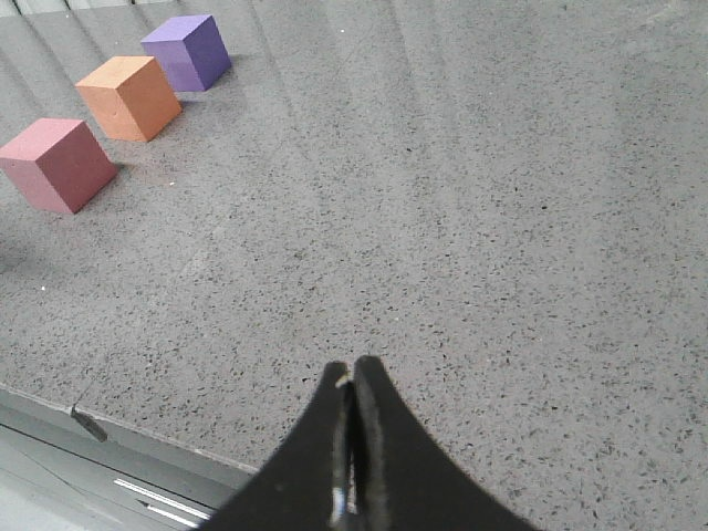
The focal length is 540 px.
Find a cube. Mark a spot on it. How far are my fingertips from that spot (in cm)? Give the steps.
Where the fingertips would meet: pixel (364, 402), depth ≈ 11.7 cm
Cube: pixel (55, 160), depth ≈ 46.4 cm
Ahead = object depth - fingertip depth = 46.4 - 11.7 = 34.7 cm
Right of the fingertips ≈ -25.2 cm
Down from the fingertips ≈ -10.9 cm
Total distance = sqrt(ahead^2 + right^2 + down^2) = sqrt(34.7^2 + (-25.2)^2 + (-10.9)^2) = 44.2 cm
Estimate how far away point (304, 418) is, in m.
0.09
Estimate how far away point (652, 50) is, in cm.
46.2
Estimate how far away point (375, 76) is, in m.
0.54
